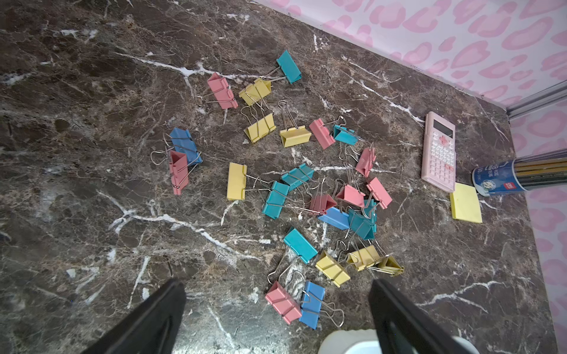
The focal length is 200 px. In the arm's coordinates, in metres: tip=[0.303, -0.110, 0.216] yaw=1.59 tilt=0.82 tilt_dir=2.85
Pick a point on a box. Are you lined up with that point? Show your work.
Box: at (346, 343)
Going straight down, the gripper lands at: (232, 259)
Offset right in the image ≈ 0.164 m
Offset up in the image ≈ -0.107 m
Image right, in the arm's axes = (cos(yaw), sin(yaw)) = (cos(1.59), sin(1.59)) = (-0.019, 1.000)
Image up, in the arm's axes = (-sin(yaw), cos(yaw)) = (-1.000, -0.019)
Move = offset right × image right + offset up × image up = 0.164 × (-0.019, 1.000) + (-0.107) × (-1.000, -0.019) = (0.104, 0.166) m
Goal = tip + move = (0.303, -0.110) + (0.104, 0.166) = (0.407, 0.056) m
Distance to move = √(0.104² + 0.166²) = 0.196 m
Lined up (within 0.02 m)? 0.196 ≥ 0.02, so no
